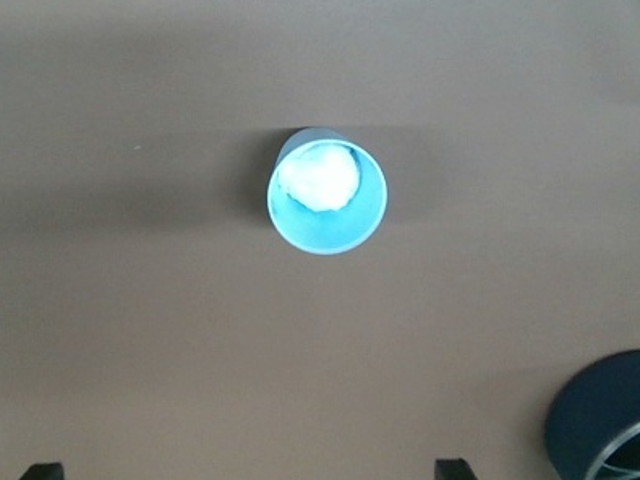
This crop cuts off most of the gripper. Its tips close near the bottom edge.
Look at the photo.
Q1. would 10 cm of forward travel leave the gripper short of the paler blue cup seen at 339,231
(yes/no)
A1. Yes.

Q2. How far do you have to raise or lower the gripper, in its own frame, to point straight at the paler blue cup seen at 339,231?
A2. Up 33 mm.

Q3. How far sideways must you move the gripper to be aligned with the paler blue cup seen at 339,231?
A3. Right 46 mm.

